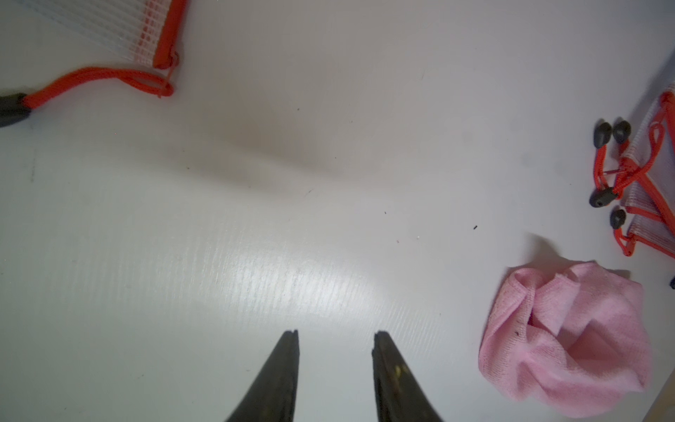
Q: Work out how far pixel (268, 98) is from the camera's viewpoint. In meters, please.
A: 0.137 m.
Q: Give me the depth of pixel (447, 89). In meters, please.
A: That's 0.166 m.
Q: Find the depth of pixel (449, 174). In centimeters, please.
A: That's 18.5 cm.
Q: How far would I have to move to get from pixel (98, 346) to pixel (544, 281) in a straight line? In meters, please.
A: It's about 0.362 m.
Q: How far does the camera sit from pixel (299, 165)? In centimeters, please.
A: About 15.1 cm.
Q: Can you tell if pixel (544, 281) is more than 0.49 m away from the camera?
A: No
